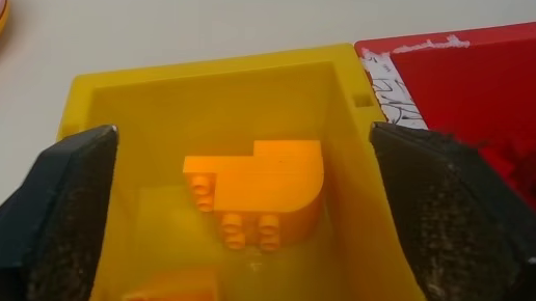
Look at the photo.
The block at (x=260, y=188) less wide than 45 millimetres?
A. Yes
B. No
B.

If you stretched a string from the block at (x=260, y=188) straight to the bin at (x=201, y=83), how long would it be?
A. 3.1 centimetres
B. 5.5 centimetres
B.

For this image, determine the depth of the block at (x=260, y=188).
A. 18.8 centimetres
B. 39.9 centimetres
A.

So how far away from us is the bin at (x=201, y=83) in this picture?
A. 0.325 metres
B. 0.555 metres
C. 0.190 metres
C.

